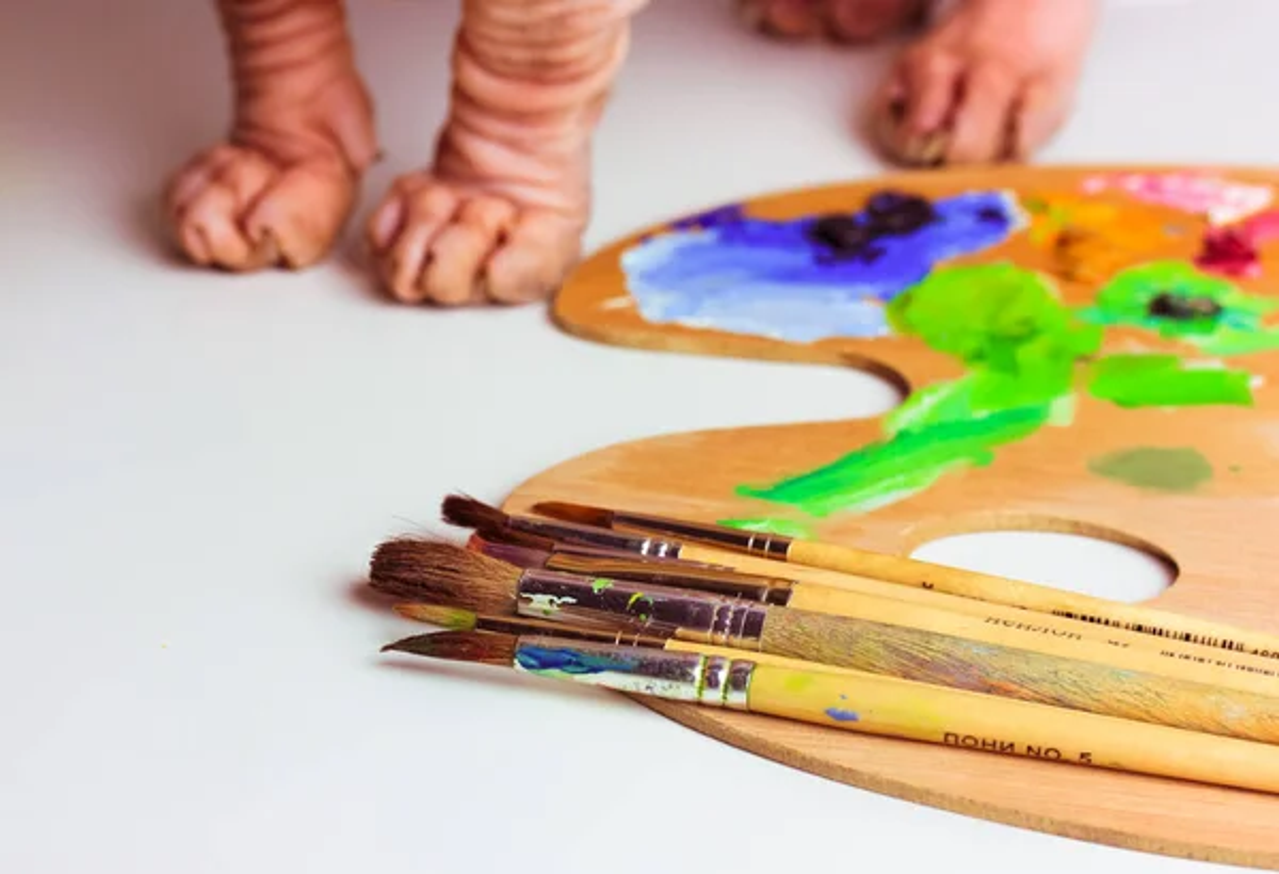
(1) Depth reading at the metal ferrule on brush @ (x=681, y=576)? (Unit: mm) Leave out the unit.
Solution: 387
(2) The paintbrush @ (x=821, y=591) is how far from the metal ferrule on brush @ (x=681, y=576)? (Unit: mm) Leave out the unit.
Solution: 19
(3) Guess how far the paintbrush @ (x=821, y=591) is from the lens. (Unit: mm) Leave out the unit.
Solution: 382
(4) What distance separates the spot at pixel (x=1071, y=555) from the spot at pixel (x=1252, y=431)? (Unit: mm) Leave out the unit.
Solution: 43
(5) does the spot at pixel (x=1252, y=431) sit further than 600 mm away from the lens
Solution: no
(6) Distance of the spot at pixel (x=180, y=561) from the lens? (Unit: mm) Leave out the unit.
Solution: 417
